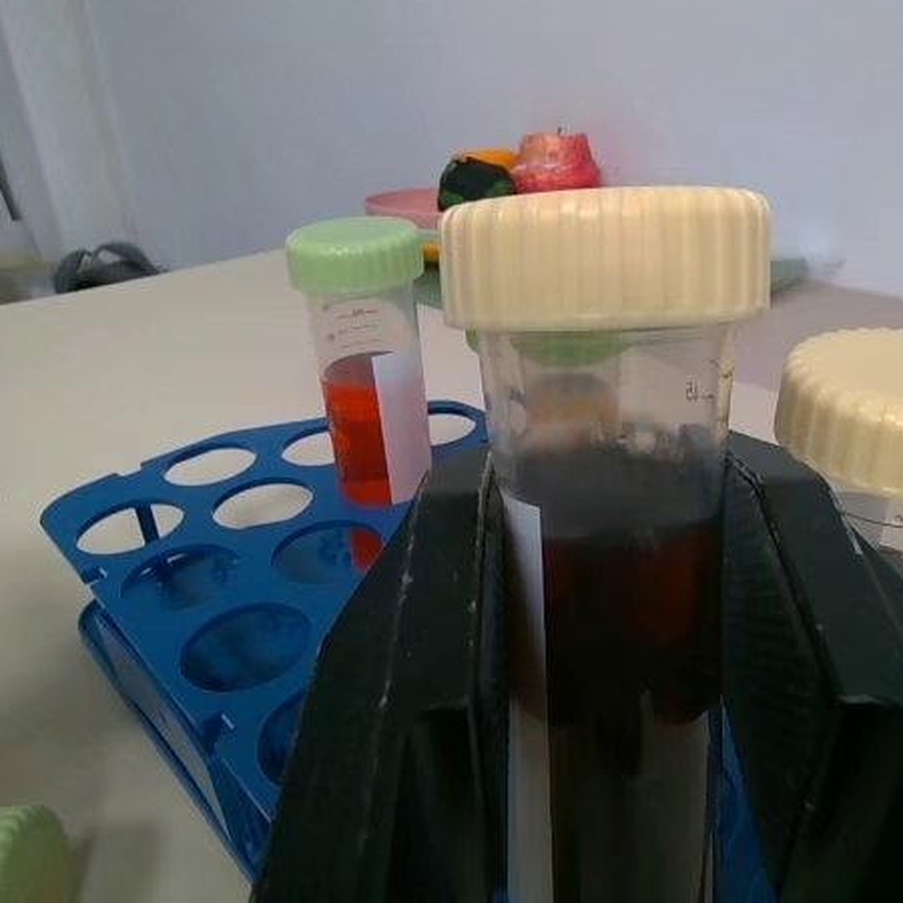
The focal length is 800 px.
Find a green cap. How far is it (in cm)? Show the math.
Location: (354, 255)
Endpoints: (290, 265), (421, 246)
Span in the image = √((421 − 290)² + (265 − 246)²) = 132 px
Physical span ≈ 3.3 cm
Distance from the camera = focal length × physical span / span in the image = 800 × 3.3 / 132 = 20.0 cm
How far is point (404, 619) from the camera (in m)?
0.063
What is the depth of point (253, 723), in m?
0.147
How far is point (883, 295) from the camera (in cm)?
54.4
